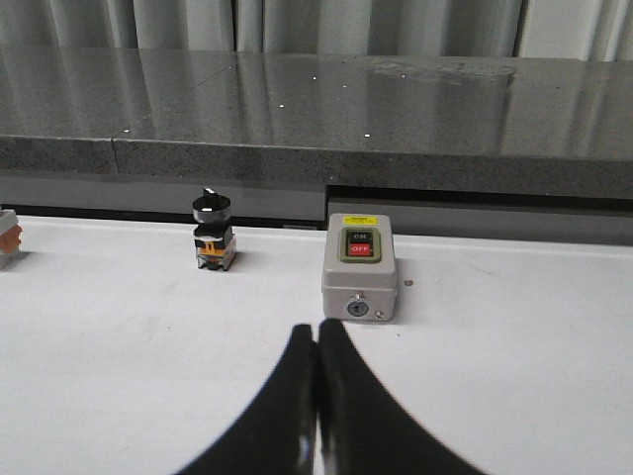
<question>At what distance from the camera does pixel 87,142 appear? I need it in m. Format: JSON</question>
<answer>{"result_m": 0.507}</answer>
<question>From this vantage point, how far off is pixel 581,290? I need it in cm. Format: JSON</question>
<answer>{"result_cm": 44.2}</answer>
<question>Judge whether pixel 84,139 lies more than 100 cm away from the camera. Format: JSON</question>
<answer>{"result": false}</answer>
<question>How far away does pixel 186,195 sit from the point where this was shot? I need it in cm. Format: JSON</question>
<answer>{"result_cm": 54.2}</answer>
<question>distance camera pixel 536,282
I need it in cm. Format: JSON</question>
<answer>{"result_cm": 45.2}</answer>
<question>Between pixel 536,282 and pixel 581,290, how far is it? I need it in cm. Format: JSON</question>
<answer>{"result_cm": 3.7}</answer>
